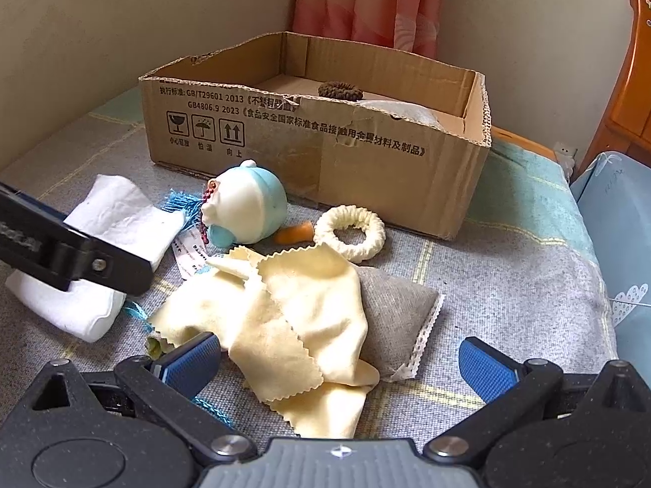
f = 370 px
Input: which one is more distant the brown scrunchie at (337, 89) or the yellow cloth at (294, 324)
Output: brown scrunchie
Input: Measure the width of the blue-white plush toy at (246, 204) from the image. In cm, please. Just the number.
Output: 4.8
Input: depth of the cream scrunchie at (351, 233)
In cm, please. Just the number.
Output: 24.1
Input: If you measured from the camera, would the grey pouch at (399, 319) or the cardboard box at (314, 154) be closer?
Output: grey pouch
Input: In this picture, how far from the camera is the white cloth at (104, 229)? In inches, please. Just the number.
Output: 7.7
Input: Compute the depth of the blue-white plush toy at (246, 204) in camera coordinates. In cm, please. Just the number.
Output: 19.1
